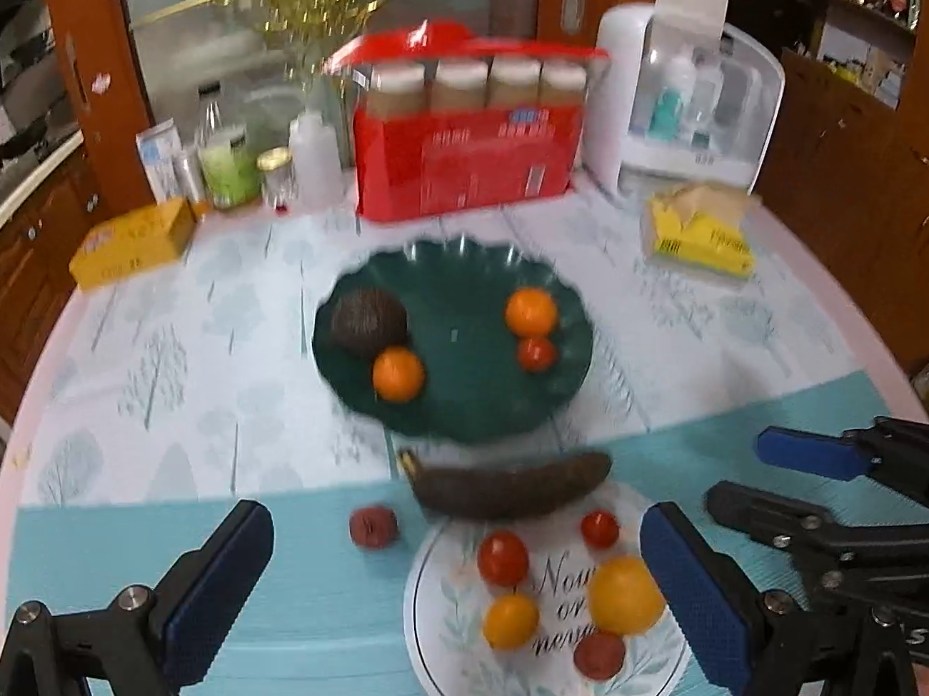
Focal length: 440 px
### The left gripper takes the dark avocado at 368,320 and the right gripper takes the dark green scalloped plate at 455,285, both held across their width. Which gripper is opened further, left arm or right arm?
Right arm

### Centered and lined up on top of the red tomato at 503,556, would the dark green scalloped plate at 455,285 extend past both ends of it?
Yes

### Would a line sliding down from the top of the photo reach the dark avocado before the red tomato at 503,556?
Yes

### If detections are sorted by top-left-origin y in ascending order, which comes first, the dark avocado or the red tomato at 503,556?
The dark avocado

